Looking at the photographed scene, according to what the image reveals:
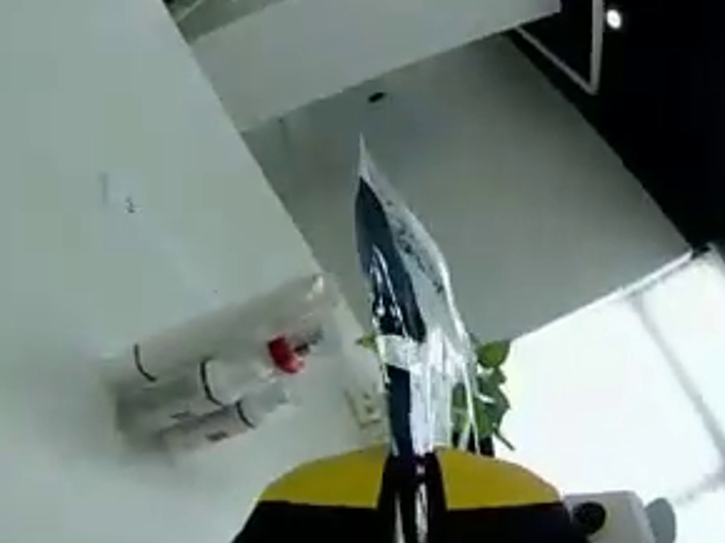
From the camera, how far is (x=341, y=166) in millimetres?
3438

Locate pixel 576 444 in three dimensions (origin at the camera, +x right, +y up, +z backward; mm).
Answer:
(1013, -865, -2331)

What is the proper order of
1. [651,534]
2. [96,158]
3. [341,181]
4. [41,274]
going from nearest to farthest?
1. [651,534]
2. [41,274]
3. [96,158]
4. [341,181]

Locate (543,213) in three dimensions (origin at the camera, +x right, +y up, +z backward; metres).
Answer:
(1.053, 0.322, -2.938)

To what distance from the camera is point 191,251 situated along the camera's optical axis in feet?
2.039

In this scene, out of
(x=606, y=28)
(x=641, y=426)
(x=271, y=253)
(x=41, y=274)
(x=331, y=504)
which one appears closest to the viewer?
(x=331, y=504)

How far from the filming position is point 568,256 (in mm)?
2785

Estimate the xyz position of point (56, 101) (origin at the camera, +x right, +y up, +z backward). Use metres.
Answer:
(-0.279, 0.142, -0.399)

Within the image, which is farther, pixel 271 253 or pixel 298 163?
pixel 298 163

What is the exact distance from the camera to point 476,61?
143.98 inches

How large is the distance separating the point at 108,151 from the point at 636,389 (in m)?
2.589

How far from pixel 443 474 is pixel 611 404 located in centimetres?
264.8

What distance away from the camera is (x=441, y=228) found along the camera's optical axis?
305.0 centimetres

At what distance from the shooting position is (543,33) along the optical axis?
11.191 ft

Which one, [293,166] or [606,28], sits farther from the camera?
[293,166]

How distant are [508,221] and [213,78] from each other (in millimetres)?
1849

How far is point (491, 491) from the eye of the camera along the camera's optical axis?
92mm

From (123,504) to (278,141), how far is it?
3557 millimetres

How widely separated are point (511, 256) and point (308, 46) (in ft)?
5.266

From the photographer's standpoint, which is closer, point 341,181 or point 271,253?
point 271,253

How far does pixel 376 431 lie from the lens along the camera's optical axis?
1.121 meters

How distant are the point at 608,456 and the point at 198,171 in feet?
7.590

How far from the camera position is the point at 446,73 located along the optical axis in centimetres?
364.7
